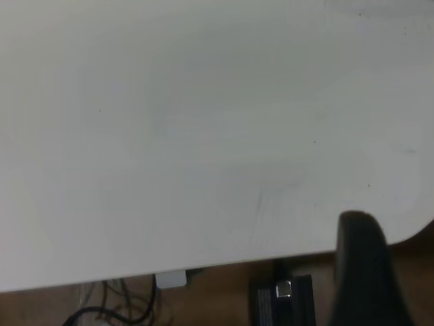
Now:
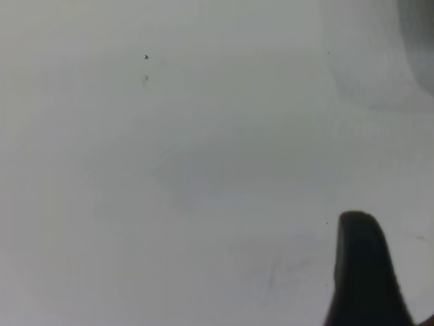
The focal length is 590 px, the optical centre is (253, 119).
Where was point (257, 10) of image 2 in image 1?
out of view
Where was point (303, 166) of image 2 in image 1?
[288, 83]
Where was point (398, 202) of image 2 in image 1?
[388, 116]
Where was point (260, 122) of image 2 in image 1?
[240, 37]
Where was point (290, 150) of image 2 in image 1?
[273, 66]
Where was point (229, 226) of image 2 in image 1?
[212, 151]
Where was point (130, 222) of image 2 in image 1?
[108, 152]
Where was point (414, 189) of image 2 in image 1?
[404, 101]
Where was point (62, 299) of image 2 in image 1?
[45, 233]
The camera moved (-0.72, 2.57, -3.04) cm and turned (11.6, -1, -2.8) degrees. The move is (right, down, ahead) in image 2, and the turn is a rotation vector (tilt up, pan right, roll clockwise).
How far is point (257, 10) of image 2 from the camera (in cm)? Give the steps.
Match in image 1: out of view, so can't triangulate
Depth by eye ~ 51.7 cm
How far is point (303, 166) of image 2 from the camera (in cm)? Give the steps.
Match in image 1: (288, 83)
Lens distortion: small
Without the rotation = (288, 83) rotated by (-11.6, 1, 2.8) degrees = (298, 205)
Shift in y = 205 - 166 = 39 px
Pixels from centre = 205 - 119 = 86 px
Depth = (focal length * move down - pixels from centre * move ahead) / shift = (590 * 2.57 - 86 * (-3.04)) / 39 = (1516.3 - (-261.44)) / 39 = 1777.74 / 39 = 45.6 cm
